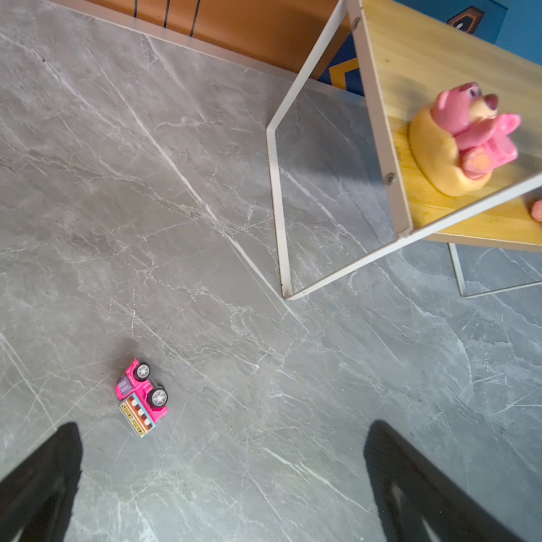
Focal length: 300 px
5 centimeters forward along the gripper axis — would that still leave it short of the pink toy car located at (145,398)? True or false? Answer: true
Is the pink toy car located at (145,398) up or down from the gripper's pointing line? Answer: down
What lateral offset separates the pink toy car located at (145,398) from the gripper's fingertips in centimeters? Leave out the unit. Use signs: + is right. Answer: -6.0
